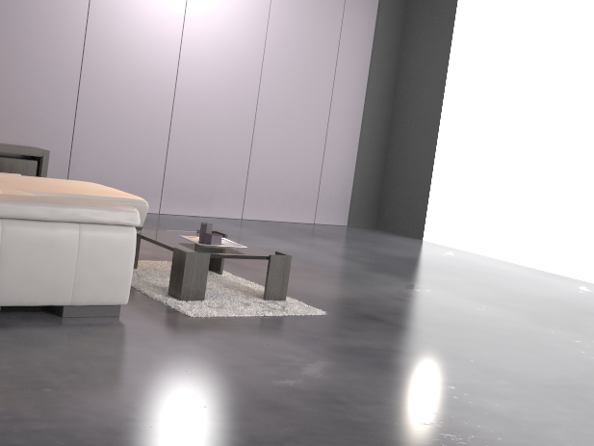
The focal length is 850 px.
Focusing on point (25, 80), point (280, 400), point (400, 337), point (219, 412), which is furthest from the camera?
point (25, 80)

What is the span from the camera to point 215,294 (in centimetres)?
499

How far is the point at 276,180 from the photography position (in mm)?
9657

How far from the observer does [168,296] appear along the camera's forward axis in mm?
4775

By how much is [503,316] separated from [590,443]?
8.07ft

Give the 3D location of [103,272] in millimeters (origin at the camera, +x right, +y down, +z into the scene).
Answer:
(-909, 230, 4078)

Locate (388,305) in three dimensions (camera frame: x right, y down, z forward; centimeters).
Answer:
(58, 53, 544)

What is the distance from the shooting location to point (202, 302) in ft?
15.5

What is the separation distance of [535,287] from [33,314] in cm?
454

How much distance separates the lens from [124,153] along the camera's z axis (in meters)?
8.57

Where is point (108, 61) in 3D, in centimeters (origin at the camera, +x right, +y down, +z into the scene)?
(-183, -157, 832)

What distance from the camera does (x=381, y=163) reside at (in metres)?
10.5

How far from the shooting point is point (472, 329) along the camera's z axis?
5016 millimetres

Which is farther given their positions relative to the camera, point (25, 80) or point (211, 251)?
point (25, 80)

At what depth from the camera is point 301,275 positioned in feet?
20.3

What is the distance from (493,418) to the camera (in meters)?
3.33

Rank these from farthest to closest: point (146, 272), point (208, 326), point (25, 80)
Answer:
point (25, 80)
point (146, 272)
point (208, 326)

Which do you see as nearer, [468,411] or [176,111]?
[468,411]

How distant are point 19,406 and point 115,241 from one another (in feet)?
4.50

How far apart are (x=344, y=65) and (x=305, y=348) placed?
20.9 feet

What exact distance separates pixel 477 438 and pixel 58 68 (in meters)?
6.18

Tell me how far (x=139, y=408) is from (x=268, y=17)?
6.94 meters

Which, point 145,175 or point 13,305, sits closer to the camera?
point 13,305
